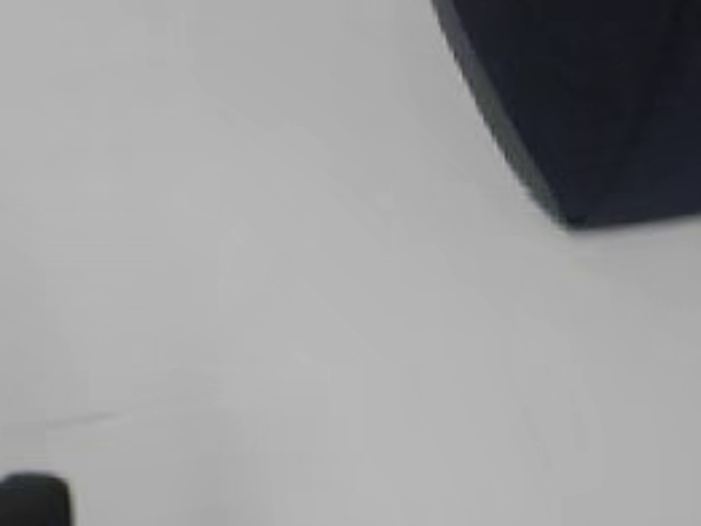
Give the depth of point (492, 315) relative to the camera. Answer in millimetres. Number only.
449

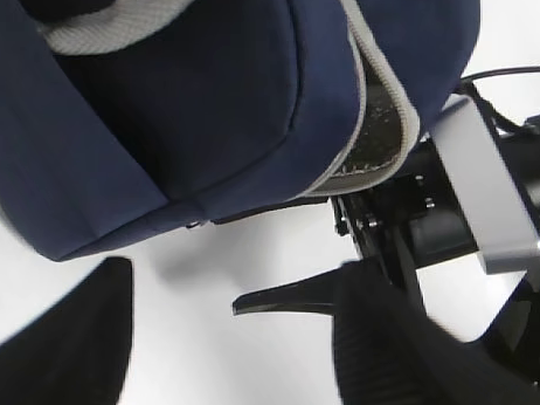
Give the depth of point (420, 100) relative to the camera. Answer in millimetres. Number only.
237

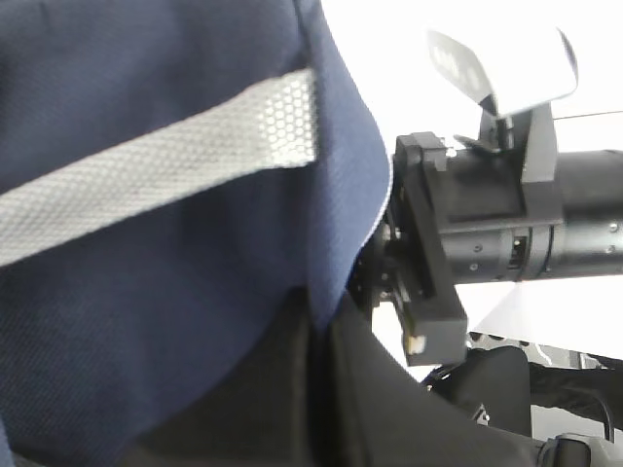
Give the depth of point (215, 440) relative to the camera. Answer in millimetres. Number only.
57

